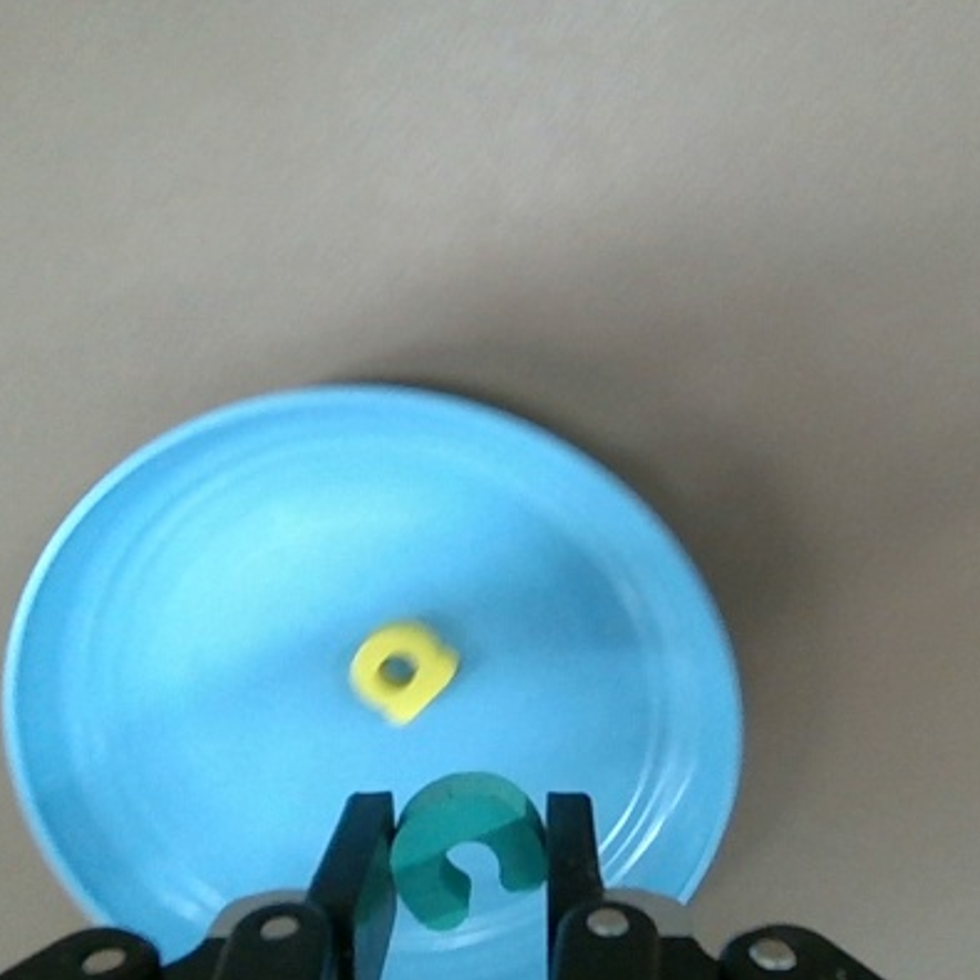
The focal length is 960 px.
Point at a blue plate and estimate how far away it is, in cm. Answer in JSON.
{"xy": [189, 735], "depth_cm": 27.7}
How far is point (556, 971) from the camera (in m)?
0.11
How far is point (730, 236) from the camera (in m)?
0.25
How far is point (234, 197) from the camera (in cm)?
24.4
